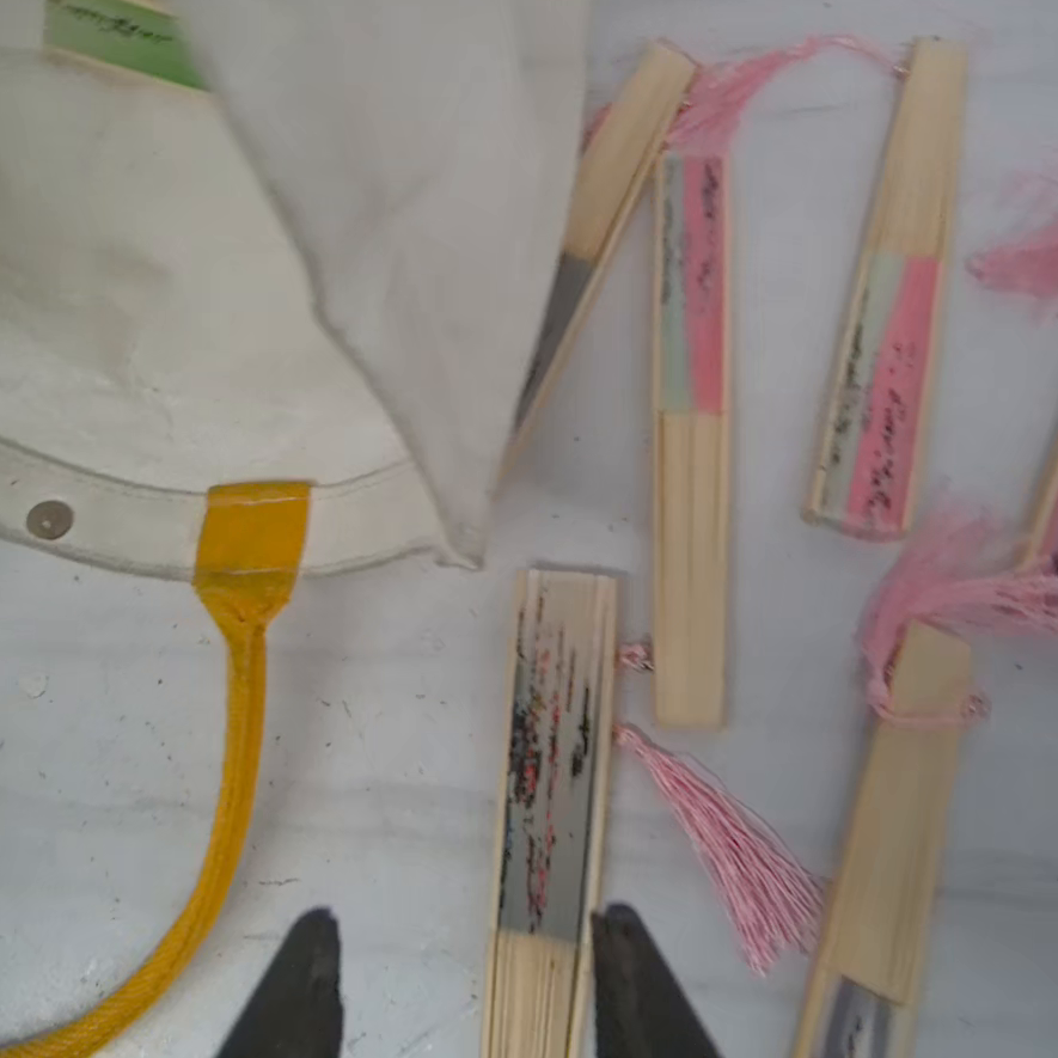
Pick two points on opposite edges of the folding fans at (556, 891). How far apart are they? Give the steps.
Actual size ≈ 3.1 cm
Opposite edges: (495, 887), (595, 895)
Size in pixels = √((595 − 495)² + (895 − 887)²) = 100 px
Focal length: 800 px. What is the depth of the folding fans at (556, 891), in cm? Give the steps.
Depth = focal length × actual size / size in pixels = 800 × 3.1 / 100 = 24.8 cm
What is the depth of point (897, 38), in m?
0.350
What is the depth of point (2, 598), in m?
0.305
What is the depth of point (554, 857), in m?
0.250
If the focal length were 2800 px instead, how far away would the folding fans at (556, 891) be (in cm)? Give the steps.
Depth = focal length × actual size / size in pixels = 2800 × 3.1 / 100 = 86.8 cm
